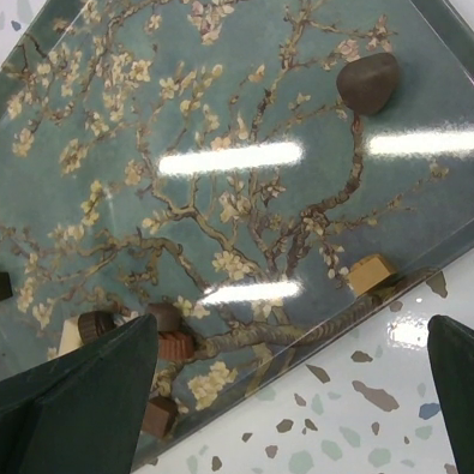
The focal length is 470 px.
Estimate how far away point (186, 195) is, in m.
0.320
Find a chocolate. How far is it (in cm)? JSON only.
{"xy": [367, 82], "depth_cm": 24.3}
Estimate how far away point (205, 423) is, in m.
0.325
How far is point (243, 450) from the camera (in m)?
0.337
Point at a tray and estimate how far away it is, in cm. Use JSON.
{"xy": [162, 148], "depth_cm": 32.3}
